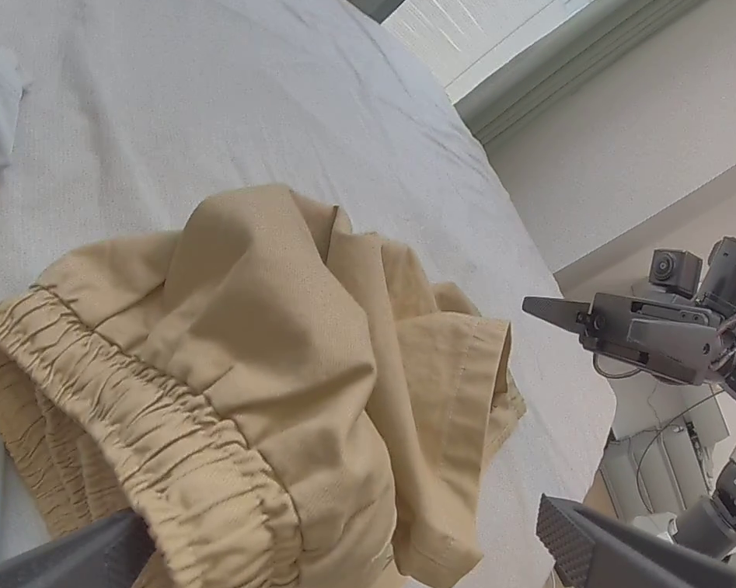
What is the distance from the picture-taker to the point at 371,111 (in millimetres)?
630

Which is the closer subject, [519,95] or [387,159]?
[387,159]

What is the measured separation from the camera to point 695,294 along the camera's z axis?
0.27m

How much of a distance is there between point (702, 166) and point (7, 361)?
7.719ft

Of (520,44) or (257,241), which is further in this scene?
(520,44)

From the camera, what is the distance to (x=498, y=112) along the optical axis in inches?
72.74

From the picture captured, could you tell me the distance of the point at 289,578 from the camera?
0.08 metres

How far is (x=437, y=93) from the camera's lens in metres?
1.27

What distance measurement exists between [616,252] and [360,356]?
7.865 ft

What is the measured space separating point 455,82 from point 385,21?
53.9cm

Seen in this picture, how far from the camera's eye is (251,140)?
343 mm

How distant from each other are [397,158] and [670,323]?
0.47m

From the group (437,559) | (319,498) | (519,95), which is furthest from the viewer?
(519,95)

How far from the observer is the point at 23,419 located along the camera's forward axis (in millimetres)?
118

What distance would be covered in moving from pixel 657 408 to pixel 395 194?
103.49 inches

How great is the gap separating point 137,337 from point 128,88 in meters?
0.23

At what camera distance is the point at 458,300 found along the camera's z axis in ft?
1.32

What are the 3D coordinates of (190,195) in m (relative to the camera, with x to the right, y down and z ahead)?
(-0.121, -0.069, 0.257)

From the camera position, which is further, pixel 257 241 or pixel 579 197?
pixel 579 197

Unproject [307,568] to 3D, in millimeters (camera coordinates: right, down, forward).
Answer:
(-14, 67, 85)

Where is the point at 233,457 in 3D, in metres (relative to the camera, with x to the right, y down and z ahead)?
(-0.031, 0.038, 0.085)

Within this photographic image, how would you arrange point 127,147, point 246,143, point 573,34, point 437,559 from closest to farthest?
point 437,559, point 127,147, point 246,143, point 573,34

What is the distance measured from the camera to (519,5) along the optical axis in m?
1.42
